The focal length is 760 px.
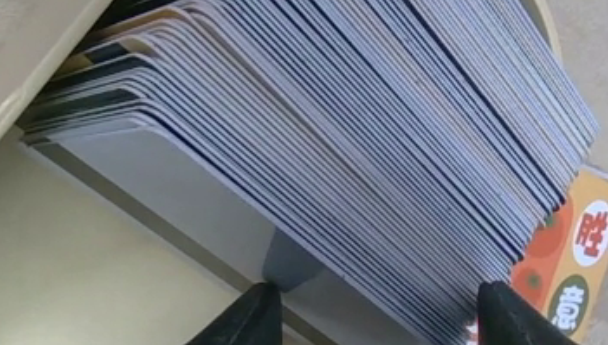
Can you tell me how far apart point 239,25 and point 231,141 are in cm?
1.7

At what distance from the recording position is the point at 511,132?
0.458 feet

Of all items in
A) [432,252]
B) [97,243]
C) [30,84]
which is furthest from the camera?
[97,243]

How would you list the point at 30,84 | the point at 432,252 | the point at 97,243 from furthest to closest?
the point at 97,243 → the point at 432,252 → the point at 30,84

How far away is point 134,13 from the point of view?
0.396ft

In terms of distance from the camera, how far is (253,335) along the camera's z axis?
115 millimetres

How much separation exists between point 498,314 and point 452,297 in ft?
0.069

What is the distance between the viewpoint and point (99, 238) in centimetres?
16.7

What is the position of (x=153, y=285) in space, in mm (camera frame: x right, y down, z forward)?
(-34, 26, 174)

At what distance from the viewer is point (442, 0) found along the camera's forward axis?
12.8 centimetres

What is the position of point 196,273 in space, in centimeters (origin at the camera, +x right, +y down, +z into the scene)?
(-2.4, 2.4, 17.8)

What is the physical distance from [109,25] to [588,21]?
162mm

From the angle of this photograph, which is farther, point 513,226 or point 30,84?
point 513,226

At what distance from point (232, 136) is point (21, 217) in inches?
2.58

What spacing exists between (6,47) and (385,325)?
87 mm

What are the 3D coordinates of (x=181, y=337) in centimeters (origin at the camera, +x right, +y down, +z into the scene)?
(-2.8, 3.9, 17.9)

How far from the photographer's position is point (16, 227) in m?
0.158

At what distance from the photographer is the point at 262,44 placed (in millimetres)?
115

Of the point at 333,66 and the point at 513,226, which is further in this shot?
the point at 513,226

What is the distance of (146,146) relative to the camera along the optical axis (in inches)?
4.52

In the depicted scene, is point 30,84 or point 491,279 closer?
point 30,84

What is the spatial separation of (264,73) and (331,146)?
16 millimetres

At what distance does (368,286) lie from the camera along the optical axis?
0.431 feet
